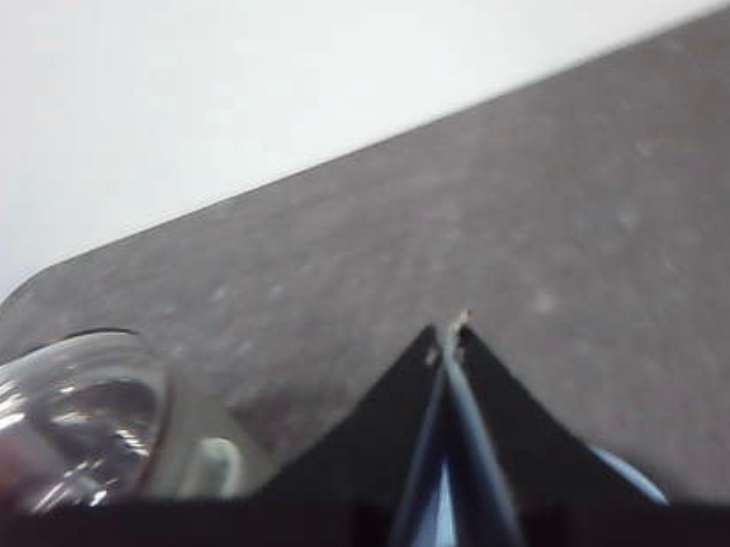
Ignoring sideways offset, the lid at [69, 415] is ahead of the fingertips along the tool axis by 29 cm.
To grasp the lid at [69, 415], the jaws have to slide left.
